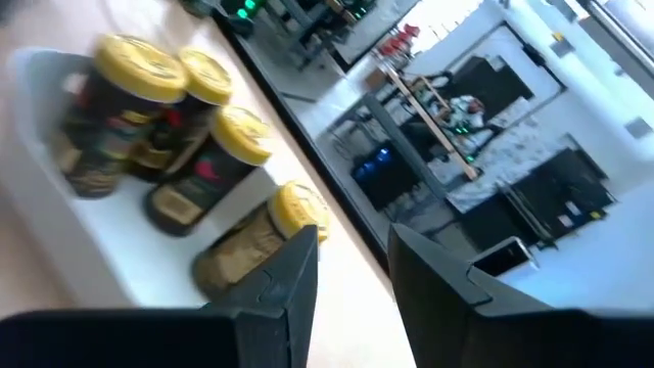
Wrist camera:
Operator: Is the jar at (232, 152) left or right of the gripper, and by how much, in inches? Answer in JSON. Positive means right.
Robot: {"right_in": -2.9}
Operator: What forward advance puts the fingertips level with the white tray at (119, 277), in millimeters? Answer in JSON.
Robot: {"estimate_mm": 45}
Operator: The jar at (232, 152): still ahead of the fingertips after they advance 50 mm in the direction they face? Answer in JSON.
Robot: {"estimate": true}
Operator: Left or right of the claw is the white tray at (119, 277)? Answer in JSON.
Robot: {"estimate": "left"}
